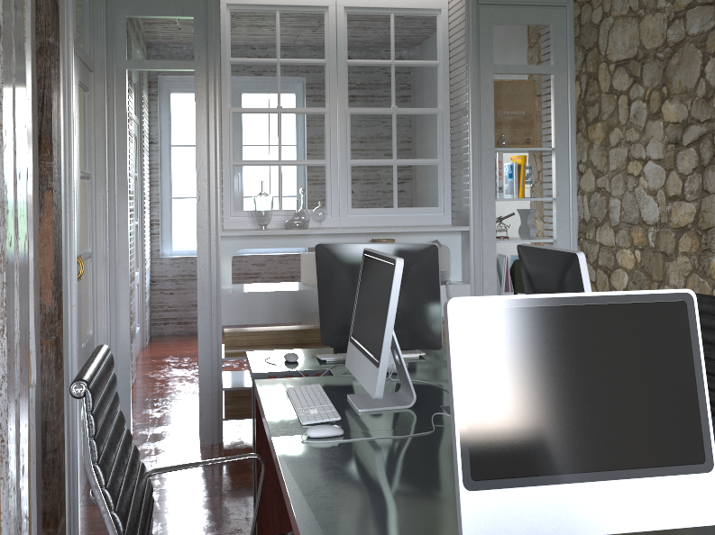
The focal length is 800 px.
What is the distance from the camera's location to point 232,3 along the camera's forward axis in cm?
476

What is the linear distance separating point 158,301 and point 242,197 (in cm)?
364

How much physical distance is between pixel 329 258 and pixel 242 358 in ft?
5.63

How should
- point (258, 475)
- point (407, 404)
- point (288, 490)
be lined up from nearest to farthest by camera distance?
point (288, 490), point (407, 404), point (258, 475)

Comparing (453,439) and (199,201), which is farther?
(199,201)

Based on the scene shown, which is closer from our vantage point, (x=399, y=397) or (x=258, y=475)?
(x=399, y=397)

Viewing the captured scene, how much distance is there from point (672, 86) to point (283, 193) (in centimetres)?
230

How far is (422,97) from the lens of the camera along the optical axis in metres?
5.07

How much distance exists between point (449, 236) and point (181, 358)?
307 cm

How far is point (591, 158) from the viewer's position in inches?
186

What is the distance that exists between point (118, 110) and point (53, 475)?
219 cm

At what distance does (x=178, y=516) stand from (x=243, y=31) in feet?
9.27

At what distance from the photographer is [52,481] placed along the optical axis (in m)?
2.92

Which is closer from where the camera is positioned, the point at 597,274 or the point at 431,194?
the point at 597,274

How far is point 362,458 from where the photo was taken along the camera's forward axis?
2076 mm

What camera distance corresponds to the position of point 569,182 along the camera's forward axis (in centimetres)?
492

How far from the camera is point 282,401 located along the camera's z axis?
2.65 m

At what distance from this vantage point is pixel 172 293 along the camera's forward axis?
8.22 meters

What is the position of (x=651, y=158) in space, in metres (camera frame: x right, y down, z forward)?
(1.51, -0.56, 4.11)

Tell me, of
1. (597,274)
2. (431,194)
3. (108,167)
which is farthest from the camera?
(431,194)

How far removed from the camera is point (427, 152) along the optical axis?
5.11m

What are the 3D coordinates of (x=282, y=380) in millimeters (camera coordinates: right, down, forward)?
(-272, 408, 2939)

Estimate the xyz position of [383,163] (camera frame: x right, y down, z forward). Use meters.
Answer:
(0.17, -0.66, 5.04)
